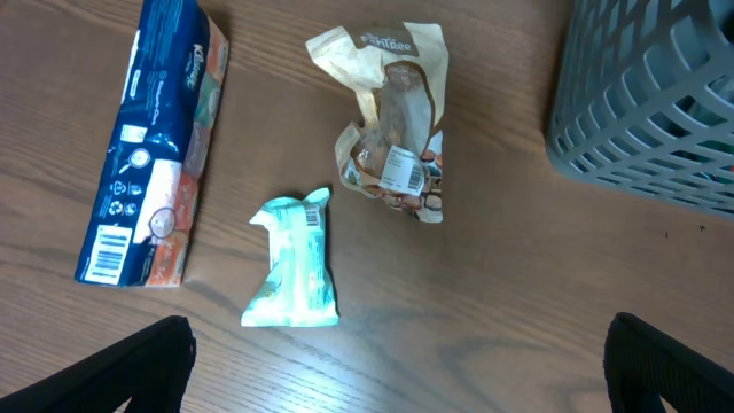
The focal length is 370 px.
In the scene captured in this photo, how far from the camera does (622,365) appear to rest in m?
0.084

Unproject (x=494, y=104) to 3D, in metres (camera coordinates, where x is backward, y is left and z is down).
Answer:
(-0.401, -0.135, -0.110)

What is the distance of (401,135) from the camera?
35.9 cm

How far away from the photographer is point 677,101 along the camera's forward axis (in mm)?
209

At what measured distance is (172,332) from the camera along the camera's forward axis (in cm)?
8.5

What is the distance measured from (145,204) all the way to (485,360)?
1.106ft

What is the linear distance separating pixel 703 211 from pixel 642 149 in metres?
0.200

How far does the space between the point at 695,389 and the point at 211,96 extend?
407 millimetres

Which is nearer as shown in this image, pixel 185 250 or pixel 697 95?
pixel 697 95

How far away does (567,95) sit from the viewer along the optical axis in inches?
13.13

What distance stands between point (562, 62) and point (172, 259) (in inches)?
16.67

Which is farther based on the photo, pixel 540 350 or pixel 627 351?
pixel 540 350

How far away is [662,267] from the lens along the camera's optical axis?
37.1cm

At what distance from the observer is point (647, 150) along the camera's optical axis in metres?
0.256

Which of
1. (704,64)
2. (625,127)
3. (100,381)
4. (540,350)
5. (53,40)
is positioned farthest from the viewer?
(53,40)

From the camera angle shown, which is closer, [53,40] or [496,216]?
[496,216]

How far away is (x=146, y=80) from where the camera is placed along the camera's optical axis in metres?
0.325

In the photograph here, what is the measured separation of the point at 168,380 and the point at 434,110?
359 mm

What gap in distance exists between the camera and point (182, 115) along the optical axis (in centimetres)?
33.2

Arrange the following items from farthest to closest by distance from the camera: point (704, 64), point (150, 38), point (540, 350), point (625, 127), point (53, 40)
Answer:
point (53, 40)
point (540, 350)
point (150, 38)
point (625, 127)
point (704, 64)

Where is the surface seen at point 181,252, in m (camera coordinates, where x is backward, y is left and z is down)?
(-0.354, 0.179, 0.044)

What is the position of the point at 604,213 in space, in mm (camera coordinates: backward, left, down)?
(-380, -242, 7)

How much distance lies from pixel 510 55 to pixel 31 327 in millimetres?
567
